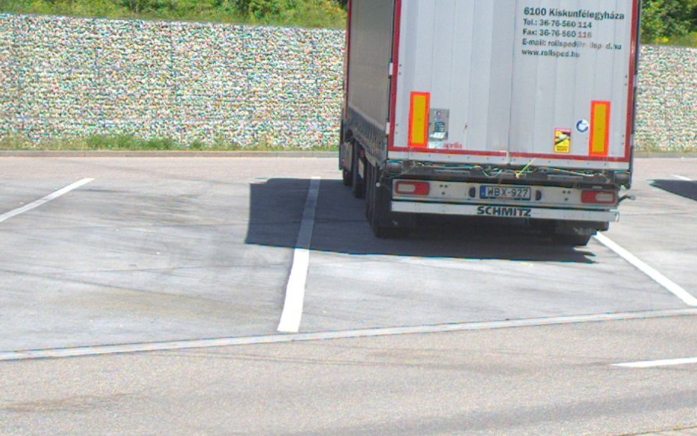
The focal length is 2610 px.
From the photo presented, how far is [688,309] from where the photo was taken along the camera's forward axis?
22.2 metres

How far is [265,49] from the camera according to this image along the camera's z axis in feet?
179

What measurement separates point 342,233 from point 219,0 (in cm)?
2649

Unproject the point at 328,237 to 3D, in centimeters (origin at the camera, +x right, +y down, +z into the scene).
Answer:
(-23, 21, 2896)

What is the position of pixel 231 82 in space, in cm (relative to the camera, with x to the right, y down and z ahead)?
(-242, -278, 5381)

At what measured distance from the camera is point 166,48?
52677 mm

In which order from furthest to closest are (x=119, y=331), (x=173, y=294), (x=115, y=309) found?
(x=173, y=294) → (x=115, y=309) → (x=119, y=331)

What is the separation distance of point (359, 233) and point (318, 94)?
2588 cm

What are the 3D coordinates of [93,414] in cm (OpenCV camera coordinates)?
(-131, 100, 1341)

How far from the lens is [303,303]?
21.2 m

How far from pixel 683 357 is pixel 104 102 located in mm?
34882

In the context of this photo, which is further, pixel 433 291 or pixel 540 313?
pixel 433 291

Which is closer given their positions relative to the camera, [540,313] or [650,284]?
[540,313]

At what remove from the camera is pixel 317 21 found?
57.0 m

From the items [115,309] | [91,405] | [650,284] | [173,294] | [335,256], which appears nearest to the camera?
[91,405]

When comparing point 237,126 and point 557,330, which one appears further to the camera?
point 237,126

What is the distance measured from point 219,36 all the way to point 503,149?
27.4m

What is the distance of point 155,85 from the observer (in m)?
52.3

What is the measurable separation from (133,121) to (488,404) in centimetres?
3817

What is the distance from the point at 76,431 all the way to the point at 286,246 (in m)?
14.5

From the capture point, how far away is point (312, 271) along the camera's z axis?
2427cm

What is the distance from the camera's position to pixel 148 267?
23.9m

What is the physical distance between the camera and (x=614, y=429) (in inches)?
505
